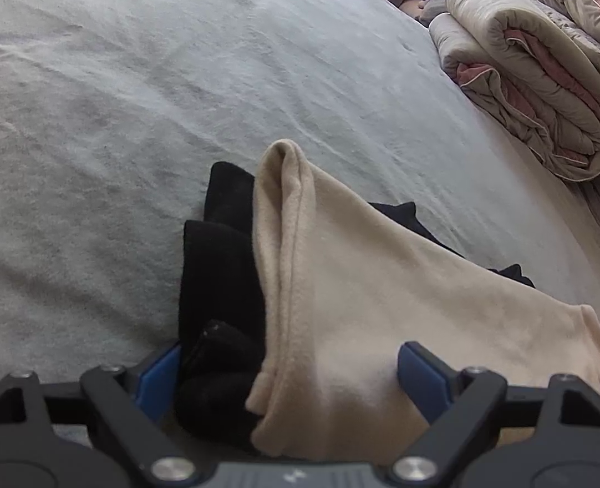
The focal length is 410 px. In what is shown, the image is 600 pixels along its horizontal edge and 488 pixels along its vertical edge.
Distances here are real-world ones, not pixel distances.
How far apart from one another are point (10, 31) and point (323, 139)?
0.771 ft

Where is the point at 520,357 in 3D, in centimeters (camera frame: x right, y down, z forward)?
(14.0, 7.1, 22.9)

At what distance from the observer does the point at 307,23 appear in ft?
1.575

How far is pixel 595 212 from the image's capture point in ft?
2.763

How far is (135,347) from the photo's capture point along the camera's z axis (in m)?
0.135

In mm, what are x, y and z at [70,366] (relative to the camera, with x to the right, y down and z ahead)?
(-75, 40, 117)

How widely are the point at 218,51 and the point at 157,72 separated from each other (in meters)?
0.078

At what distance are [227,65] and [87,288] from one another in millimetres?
220

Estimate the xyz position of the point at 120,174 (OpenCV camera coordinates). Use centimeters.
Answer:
(-8.2, -3.2, 17.6)

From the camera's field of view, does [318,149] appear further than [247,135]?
Yes

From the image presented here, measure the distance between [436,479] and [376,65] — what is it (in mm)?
550

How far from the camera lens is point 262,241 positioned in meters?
0.157

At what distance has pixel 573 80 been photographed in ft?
2.394

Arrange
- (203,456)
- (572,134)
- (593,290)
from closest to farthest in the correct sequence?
(203,456) < (593,290) < (572,134)

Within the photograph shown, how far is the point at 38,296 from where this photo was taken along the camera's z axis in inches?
4.87

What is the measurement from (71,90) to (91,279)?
11.6 centimetres

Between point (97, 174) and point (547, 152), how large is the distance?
3.137 ft

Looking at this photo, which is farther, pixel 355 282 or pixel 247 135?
pixel 247 135

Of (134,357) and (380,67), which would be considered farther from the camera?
(380,67)

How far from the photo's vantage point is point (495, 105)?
787 millimetres

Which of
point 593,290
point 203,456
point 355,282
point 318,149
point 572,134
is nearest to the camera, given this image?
point 203,456

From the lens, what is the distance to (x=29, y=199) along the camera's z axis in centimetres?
14.1

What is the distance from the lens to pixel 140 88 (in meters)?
0.222
